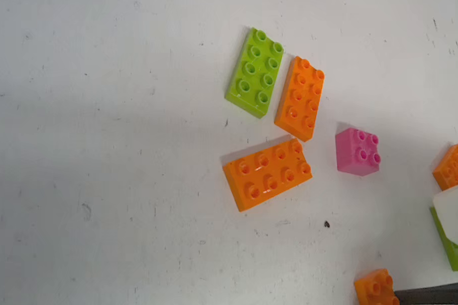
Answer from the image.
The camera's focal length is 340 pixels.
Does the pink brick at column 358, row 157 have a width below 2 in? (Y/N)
Y
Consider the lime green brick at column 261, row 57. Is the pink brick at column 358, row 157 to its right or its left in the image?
right
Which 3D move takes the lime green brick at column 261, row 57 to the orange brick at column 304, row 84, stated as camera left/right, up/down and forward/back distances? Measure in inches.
right by 1.4; down by 0.7; forward by 0.7
